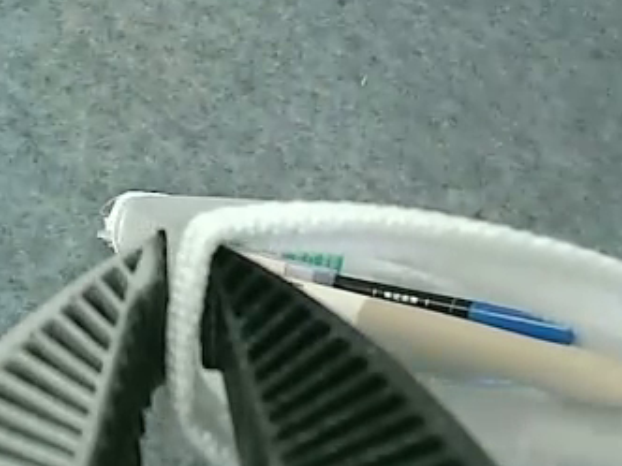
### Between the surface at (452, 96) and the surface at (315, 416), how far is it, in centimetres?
~32.0 cm

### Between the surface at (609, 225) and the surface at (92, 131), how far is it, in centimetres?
~23.8 cm

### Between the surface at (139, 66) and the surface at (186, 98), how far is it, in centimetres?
~2.4 cm

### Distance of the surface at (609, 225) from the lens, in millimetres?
~401 mm

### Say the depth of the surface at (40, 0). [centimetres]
~34.4 cm

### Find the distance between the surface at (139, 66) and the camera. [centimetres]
~34.8 cm

